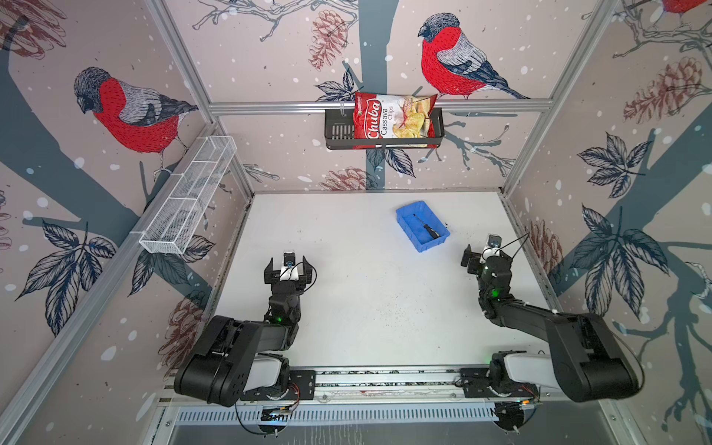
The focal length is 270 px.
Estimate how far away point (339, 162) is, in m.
1.167
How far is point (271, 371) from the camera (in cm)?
61.6
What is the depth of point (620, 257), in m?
0.713
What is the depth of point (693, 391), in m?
0.569
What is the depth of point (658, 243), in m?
0.620
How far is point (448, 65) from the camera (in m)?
0.878
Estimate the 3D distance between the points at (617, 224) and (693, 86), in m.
0.334
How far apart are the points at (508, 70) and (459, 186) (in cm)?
51.8
